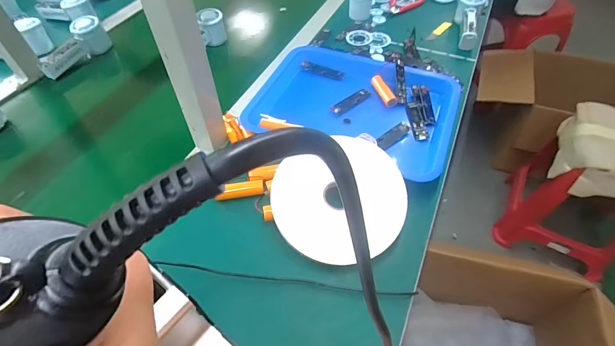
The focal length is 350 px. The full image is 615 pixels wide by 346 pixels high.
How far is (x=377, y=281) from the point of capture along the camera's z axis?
43.1 cm

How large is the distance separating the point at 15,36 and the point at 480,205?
177.6cm

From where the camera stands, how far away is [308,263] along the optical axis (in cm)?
43.9

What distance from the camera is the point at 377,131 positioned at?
58.7 cm

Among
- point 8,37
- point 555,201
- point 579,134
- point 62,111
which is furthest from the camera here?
point 555,201

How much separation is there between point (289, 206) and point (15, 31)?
621 millimetres

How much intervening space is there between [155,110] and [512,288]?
1.045m

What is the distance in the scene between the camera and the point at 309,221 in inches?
17.79

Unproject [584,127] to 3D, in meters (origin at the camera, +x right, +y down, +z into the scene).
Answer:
(0.776, -0.128, 0.968)

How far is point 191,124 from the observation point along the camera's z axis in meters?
0.528

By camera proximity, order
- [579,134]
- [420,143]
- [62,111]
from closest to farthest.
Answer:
1. [420,143]
2. [62,111]
3. [579,134]

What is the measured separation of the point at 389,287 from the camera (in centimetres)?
42.8

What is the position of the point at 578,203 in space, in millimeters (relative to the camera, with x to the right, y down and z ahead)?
(913, 102, 1164)

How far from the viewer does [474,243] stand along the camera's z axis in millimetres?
1760

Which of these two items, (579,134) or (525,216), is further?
(525,216)

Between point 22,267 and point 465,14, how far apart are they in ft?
2.870

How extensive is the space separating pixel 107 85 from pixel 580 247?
1.429 m

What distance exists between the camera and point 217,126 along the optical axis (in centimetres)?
53.8

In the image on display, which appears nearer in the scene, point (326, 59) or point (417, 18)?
point (326, 59)

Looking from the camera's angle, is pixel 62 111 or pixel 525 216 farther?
pixel 525 216

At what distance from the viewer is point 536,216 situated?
1.141 metres

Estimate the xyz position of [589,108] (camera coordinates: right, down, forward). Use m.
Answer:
(0.852, -0.196, 1.042)

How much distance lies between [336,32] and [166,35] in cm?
46.4
